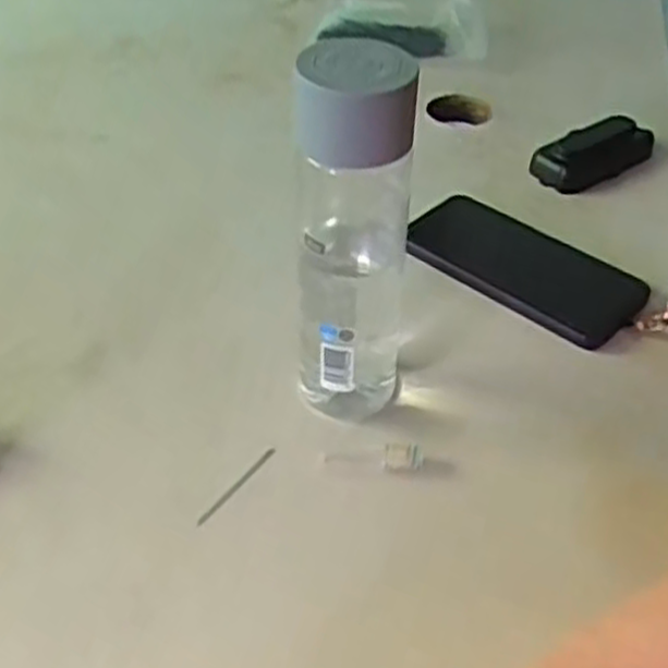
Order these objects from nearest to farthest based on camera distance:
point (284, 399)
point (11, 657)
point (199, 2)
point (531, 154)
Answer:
point (11, 657) < point (284, 399) < point (531, 154) < point (199, 2)

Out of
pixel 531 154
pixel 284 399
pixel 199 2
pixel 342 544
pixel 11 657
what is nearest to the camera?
pixel 11 657

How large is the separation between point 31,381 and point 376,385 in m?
0.20

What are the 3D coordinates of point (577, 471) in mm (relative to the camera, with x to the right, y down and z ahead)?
(134, 76, 472)

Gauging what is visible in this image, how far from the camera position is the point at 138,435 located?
485 millimetres

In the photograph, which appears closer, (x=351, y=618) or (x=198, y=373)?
(x=351, y=618)

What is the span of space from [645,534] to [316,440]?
181 mm

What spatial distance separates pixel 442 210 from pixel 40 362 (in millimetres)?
326

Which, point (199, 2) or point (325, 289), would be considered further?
point (199, 2)

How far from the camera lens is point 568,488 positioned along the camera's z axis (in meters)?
0.46

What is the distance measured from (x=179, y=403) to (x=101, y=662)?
0.15 meters

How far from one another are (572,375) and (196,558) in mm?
252

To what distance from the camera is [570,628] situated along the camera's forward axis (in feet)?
1.31

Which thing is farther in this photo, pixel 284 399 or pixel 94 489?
pixel 284 399

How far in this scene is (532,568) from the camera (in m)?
0.42

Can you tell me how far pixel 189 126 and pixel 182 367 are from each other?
1.072 ft

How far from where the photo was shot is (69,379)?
514 millimetres

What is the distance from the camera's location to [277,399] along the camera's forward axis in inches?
19.99

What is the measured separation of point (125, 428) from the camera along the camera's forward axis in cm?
48.9

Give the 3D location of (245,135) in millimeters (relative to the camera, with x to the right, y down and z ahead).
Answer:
(-76, -170, 750)

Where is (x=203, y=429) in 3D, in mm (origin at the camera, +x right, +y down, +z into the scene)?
(-73, 54, 485)

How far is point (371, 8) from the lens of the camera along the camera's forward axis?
903 millimetres

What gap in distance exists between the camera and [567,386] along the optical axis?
0.52 meters
